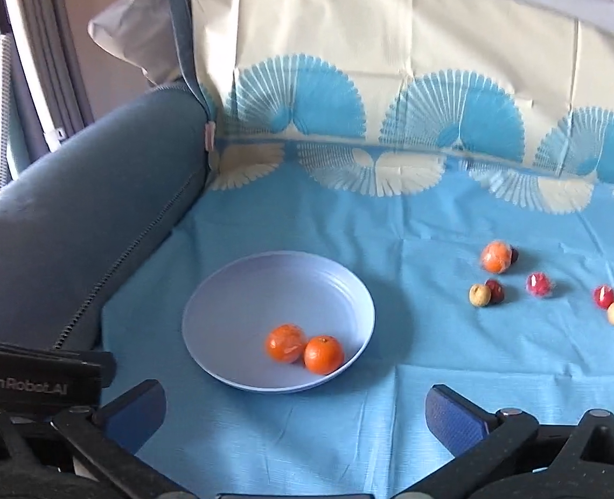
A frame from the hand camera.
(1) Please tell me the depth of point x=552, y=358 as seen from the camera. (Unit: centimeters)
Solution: 35.8 centimeters
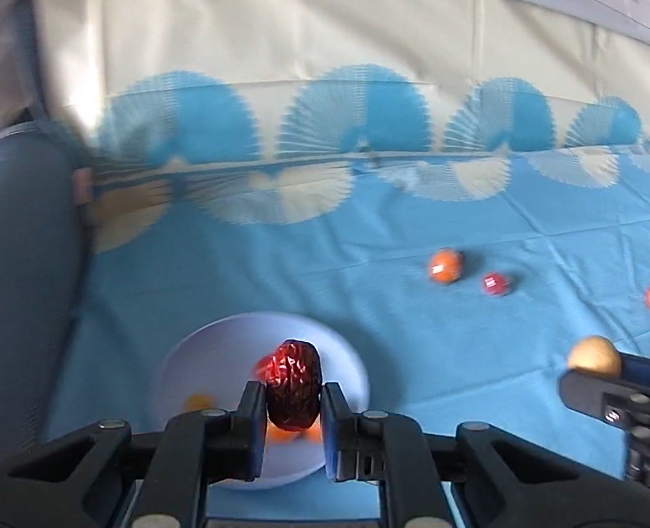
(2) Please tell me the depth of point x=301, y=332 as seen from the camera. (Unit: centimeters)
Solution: 47.4 centimeters
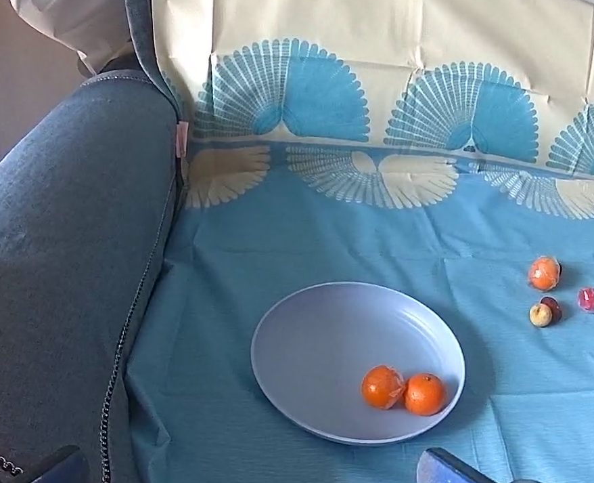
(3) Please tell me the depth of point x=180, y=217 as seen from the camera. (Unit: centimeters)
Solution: 68.8 centimeters
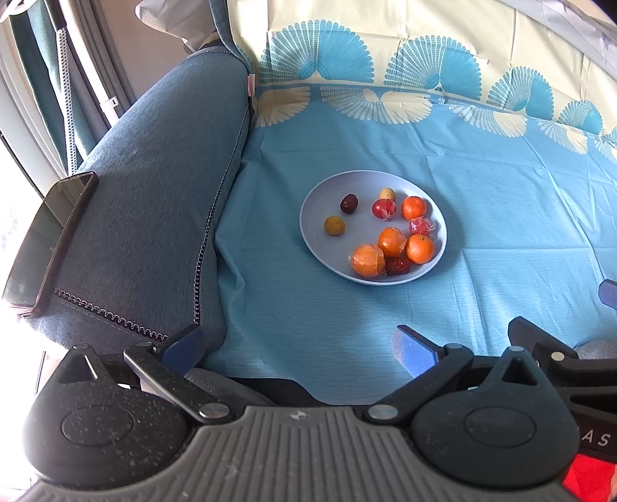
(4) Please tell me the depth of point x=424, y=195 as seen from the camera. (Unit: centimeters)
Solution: 38.6 centimeters
